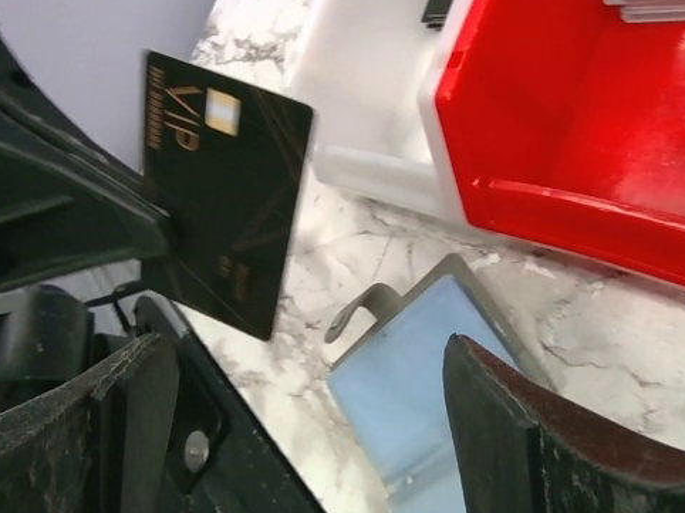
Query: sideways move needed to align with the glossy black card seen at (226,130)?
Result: left: 0.9in
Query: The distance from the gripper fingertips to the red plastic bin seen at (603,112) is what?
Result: 7.9in
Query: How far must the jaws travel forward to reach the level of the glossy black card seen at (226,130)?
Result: 2.3in
